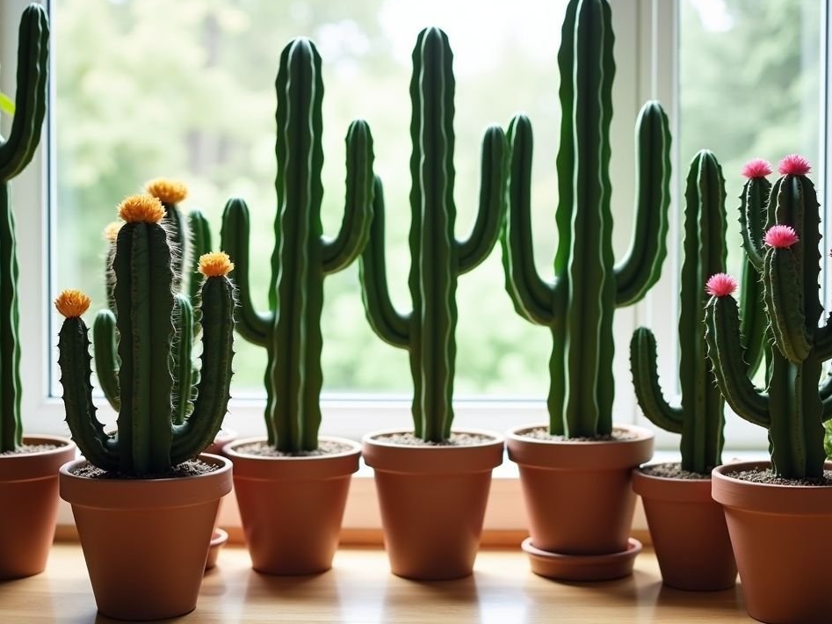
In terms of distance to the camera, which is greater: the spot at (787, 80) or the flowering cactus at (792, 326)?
Of the spot at (787, 80) and the flowering cactus at (792, 326), the one farther from the camera is the spot at (787, 80).

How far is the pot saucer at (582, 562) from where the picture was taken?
The depth of the pot saucer at (582, 562) is 158 centimeters.

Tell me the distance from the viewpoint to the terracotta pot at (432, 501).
Judging by eye, the terracotta pot at (432, 501) is 158 centimeters from the camera.

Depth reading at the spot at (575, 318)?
The spot at (575, 318) has a depth from the camera of 162 centimeters.

